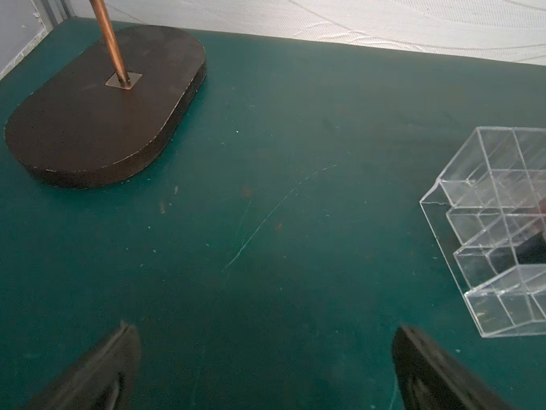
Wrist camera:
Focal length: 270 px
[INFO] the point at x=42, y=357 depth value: 14 cm
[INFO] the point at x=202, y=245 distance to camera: 18 cm
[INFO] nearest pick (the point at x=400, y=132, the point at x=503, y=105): The point at x=400, y=132
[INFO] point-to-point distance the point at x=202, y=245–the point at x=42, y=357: 9 cm
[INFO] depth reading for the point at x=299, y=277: 18 cm
